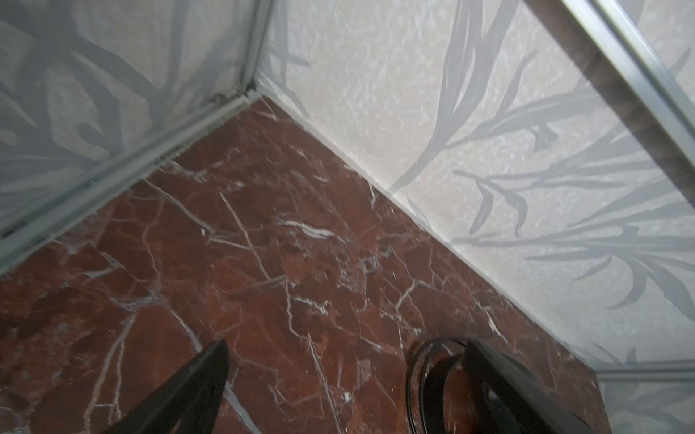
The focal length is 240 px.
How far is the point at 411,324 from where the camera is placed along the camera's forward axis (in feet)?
1.425

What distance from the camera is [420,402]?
37.5 cm

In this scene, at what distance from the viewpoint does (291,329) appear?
328mm

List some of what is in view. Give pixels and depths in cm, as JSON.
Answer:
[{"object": "headband", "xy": [410, 379], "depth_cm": 38.3}]

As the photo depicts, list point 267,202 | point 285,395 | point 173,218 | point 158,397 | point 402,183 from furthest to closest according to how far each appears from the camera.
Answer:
point 402,183 → point 267,202 → point 173,218 → point 285,395 → point 158,397

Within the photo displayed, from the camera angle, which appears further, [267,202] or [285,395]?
[267,202]

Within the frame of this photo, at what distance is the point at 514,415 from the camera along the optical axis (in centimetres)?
6.6

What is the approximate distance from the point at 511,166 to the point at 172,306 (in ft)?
1.870

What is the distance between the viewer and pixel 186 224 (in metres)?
0.318

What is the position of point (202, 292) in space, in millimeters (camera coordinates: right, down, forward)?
(-174, 86, 294)

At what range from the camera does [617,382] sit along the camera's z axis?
687 mm

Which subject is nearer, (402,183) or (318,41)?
(318,41)

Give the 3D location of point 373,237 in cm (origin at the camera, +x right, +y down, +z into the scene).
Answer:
(5.4, 3.9, 47.9)

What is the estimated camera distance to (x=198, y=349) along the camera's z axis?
0.883 ft

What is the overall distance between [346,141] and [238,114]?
22.5 centimetres

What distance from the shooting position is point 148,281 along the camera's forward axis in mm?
273

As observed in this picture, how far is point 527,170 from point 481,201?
10.1 centimetres

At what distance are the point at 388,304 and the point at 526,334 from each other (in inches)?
16.96
